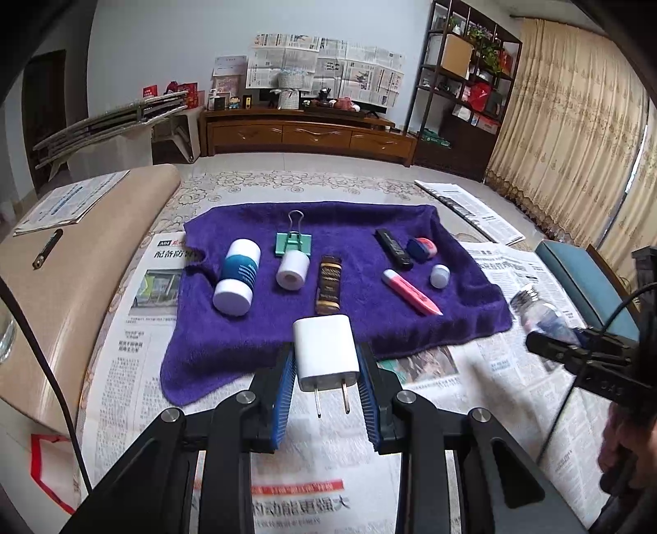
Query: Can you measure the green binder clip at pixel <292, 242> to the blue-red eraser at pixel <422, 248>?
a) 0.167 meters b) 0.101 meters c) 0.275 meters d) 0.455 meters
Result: a) 0.167 meters
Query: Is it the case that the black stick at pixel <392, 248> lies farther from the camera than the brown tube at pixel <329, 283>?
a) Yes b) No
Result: a) Yes
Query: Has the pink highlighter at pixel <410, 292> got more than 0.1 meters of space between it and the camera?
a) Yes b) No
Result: a) Yes
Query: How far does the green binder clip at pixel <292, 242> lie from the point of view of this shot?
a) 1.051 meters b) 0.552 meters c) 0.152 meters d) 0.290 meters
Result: d) 0.290 meters
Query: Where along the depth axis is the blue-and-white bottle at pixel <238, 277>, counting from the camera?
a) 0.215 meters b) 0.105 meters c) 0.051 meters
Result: a) 0.215 meters
